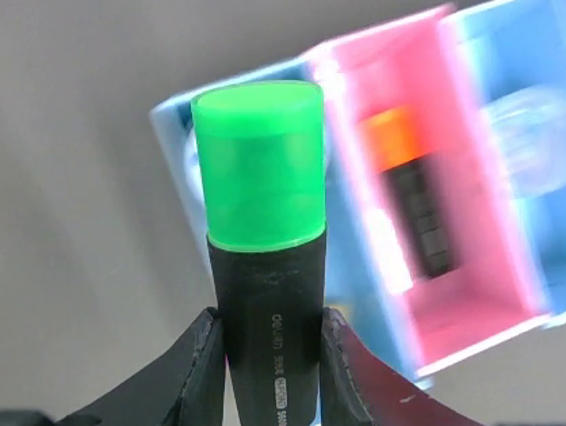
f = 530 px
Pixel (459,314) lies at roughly 307 mm from the camera.
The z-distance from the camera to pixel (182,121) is 241 mm.
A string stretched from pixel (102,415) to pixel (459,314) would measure 268 mm.
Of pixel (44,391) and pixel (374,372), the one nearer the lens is pixel (374,372).
